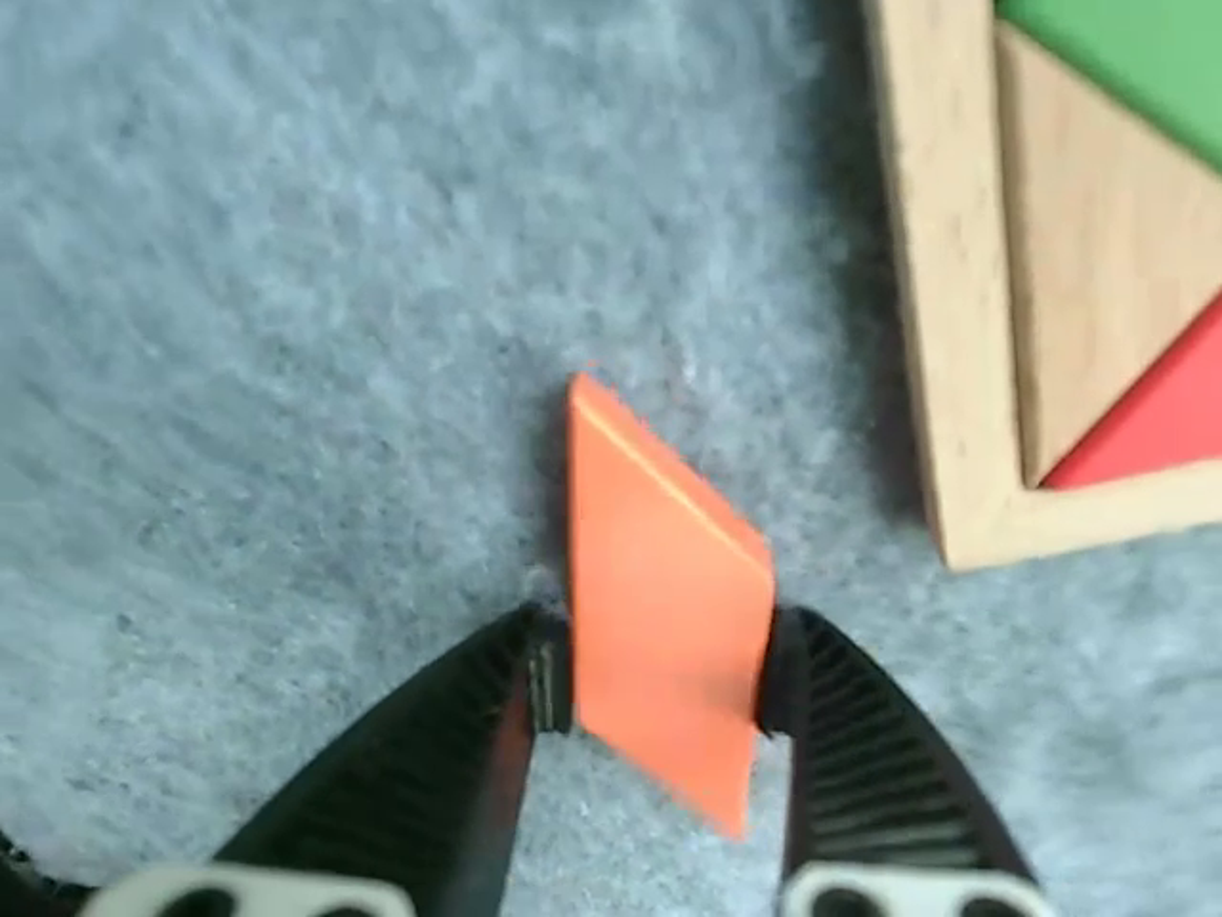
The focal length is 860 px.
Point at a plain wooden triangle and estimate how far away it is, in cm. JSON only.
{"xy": [1114, 209], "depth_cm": 8.1}
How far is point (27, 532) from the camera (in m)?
0.12
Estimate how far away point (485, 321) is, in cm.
9.8
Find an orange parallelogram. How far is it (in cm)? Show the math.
Pixel: (673, 587)
Edge pixels: (573, 605), (772, 605)
Span in pixels = 772 - 573 = 199 px
True span ≈ 2.4 cm
Depth = focal length × true span / span in pixels = 860 × 2.4 / 199 = 10.4 cm
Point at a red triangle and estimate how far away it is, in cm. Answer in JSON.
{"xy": [1165, 425], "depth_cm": 9.1}
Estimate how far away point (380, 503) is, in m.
0.11
